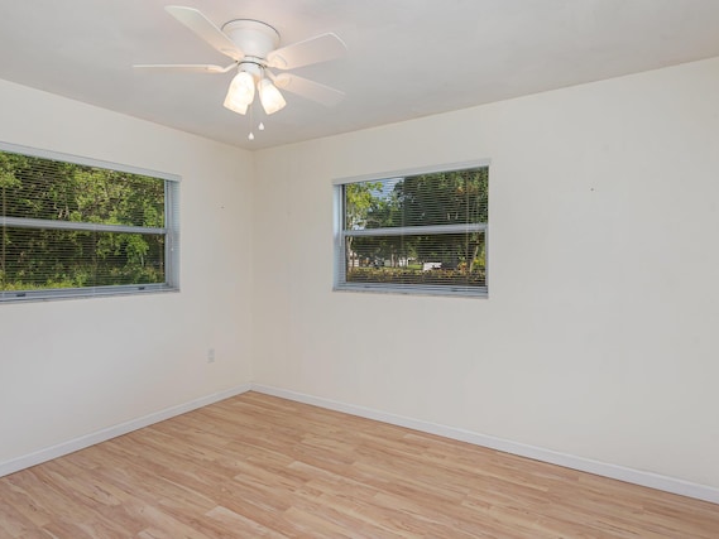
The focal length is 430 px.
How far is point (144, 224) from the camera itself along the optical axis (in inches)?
138

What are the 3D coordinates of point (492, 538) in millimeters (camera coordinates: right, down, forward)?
(637, 1291, 2060)

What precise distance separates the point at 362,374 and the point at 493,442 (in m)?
1.16

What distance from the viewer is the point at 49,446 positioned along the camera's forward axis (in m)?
2.82

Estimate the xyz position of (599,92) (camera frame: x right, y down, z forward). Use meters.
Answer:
(1.47, -1.08, 2.62)

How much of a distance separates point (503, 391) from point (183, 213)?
2918mm

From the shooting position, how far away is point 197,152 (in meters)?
3.78

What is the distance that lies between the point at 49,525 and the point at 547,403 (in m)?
2.89

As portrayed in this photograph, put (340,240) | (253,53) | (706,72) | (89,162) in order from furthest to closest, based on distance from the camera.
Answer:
(340,240), (89,162), (706,72), (253,53)

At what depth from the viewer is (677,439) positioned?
244 cm

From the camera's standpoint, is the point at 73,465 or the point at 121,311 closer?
the point at 73,465

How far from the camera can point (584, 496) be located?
7.92ft

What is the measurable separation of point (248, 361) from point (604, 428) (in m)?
3.12

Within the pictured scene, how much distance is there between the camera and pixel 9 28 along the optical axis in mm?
2001

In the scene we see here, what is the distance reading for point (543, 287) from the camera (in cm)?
282

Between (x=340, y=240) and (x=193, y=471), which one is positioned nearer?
(x=193, y=471)

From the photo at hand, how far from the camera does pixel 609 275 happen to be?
103 inches

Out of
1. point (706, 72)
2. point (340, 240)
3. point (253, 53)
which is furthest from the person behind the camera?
point (340, 240)

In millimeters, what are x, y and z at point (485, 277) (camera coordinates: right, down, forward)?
(924, 55, 3138)

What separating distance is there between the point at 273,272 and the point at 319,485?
2.14 meters

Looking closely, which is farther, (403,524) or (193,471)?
(193,471)

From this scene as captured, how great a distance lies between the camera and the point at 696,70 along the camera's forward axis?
2.36 meters

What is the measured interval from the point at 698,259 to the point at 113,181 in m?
3.89
